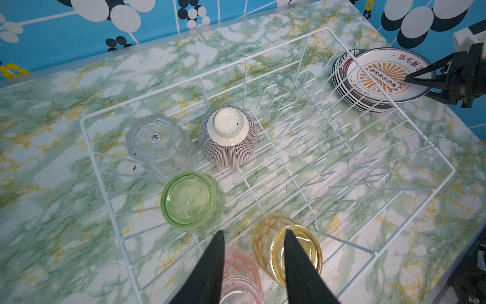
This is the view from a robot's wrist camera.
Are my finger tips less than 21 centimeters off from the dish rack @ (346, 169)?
no
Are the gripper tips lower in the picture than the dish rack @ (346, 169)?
yes
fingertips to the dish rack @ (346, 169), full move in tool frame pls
right 20.8 centimeters, down 13.3 centimeters, forward 24.4 centimeters
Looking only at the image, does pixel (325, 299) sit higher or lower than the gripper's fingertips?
lower
